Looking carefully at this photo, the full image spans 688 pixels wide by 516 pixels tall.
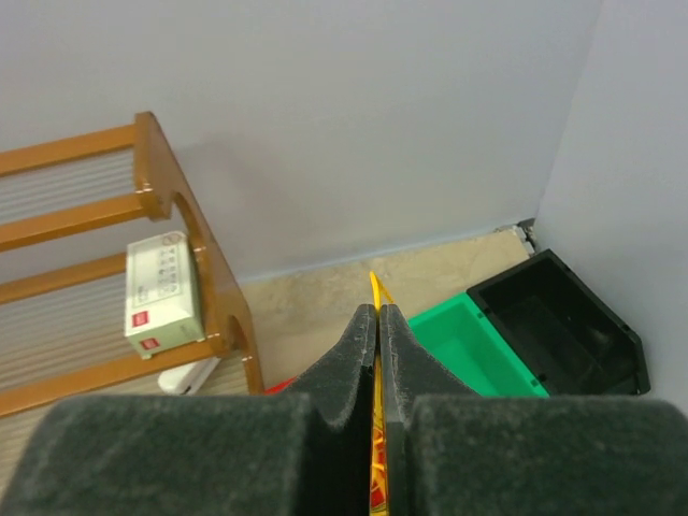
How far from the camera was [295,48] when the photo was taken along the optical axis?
1.403 ft

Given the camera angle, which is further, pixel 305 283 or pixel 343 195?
pixel 305 283

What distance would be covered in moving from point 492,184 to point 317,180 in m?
0.232

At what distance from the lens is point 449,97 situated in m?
0.491

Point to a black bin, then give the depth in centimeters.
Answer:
(563, 324), 55.0 centimeters

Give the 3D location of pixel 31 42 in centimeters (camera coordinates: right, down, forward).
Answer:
(-24.6, -17.0, 39.1)

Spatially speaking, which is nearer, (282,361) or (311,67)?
(311,67)

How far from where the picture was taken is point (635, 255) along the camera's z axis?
45.7cm

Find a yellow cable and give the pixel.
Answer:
(376,288)

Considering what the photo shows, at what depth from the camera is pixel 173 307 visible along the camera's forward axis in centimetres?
39.8

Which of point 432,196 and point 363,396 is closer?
point 363,396

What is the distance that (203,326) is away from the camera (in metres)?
0.410

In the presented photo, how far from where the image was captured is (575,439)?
31mm

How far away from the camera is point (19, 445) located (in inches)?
21.39

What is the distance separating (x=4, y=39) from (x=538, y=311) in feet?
1.934

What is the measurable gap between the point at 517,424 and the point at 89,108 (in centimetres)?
49.3

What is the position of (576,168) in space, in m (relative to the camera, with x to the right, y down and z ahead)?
(0.279, -0.107, 0.537)

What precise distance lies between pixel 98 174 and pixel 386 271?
369 mm

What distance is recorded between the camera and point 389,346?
0.338 ft
